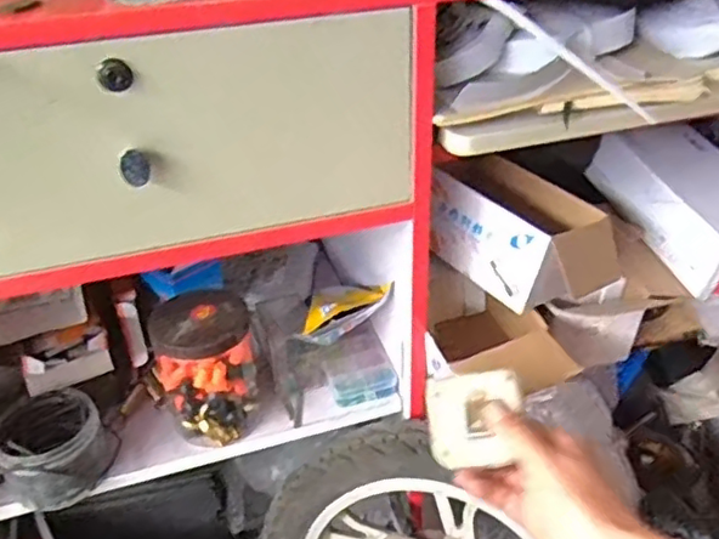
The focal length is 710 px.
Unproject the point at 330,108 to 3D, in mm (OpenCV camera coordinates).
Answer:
(-29, -167, 734)

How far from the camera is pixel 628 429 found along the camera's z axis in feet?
3.24

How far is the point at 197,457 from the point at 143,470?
0.05m

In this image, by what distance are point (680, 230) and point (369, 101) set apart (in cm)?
34.3

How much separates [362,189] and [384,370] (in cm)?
19.7

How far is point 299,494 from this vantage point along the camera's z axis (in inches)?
27.64

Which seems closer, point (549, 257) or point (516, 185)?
point (549, 257)

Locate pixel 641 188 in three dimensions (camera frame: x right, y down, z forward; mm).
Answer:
(306, -88, 759)

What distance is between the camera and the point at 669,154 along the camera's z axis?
2.567 feet

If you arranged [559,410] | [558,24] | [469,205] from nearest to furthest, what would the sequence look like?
[558,24]
[469,205]
[559,410]

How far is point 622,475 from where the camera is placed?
80.2cm

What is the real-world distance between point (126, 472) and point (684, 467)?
771 millimetres

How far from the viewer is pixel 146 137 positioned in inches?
18.41

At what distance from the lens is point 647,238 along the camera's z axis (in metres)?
0.76

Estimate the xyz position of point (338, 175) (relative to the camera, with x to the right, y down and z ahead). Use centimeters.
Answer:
(-2.3, -10.2, 76.1)

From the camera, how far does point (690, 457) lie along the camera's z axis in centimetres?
105.5

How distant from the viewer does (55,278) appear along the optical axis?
0.51 m

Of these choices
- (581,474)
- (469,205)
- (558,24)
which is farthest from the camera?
(469,205)

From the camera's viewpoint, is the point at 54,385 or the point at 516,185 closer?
the point at 54,385

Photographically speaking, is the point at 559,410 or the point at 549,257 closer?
the point at 549,257

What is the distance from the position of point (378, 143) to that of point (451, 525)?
0.39 metres

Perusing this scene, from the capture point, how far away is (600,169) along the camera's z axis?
2.691 ft

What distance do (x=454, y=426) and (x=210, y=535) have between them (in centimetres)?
51.5
